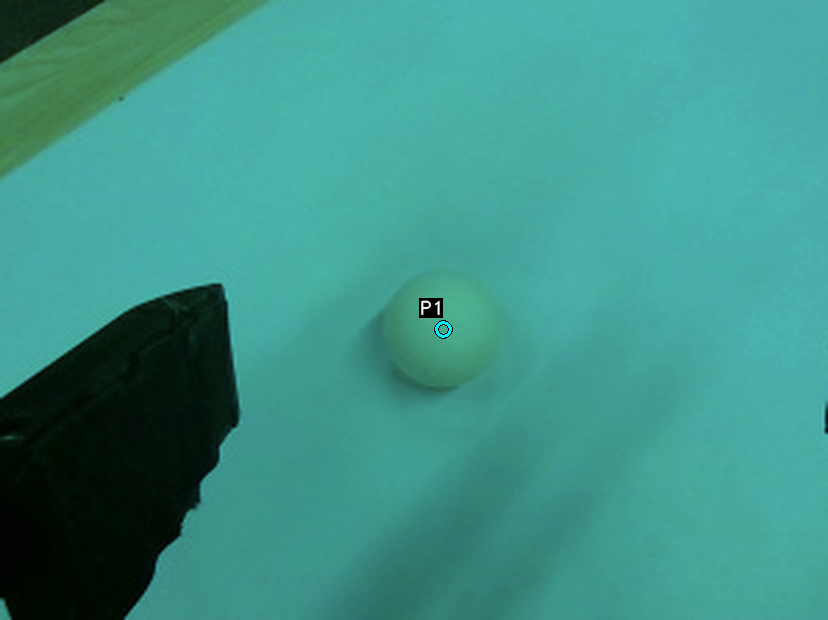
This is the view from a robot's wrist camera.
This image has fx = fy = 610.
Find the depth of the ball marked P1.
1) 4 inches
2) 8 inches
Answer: 2
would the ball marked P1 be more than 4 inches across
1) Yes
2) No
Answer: 2
